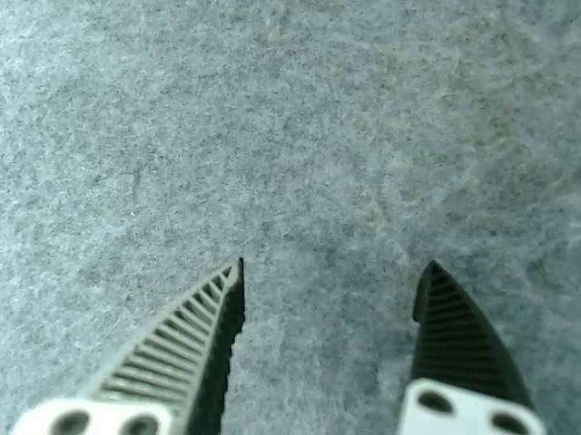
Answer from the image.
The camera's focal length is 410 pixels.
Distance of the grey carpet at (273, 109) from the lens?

around 19.2 centimeters

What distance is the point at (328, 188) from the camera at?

around 17.9 centimeters

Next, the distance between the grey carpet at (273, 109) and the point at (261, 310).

around 9.2 centimeters

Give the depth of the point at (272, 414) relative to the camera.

around 16.3 centimeters

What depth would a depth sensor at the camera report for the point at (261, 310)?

around 17.2 centimeters

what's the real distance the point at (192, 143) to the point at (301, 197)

around 6.0 centimeters

